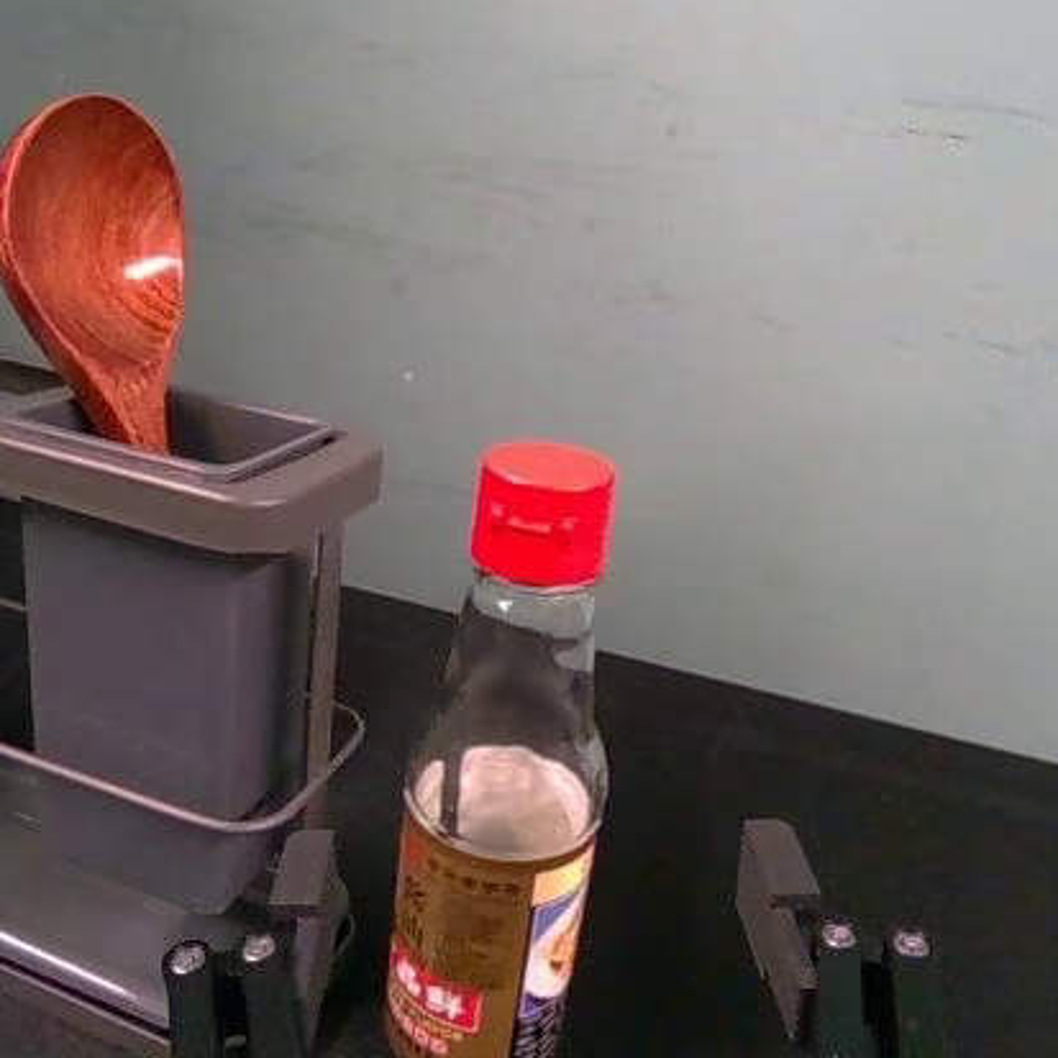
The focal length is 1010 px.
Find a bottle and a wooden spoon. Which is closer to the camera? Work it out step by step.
Bottle: at (508, 772), depth ≈ 22.1 cm
Wooden spoon: at (88, 183), depth ≈ 25.0 cm
Depths: 22.1 < 25.0
Closer: bottle
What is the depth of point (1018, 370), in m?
0.684
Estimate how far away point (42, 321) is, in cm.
23.6
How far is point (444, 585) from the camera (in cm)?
87.7
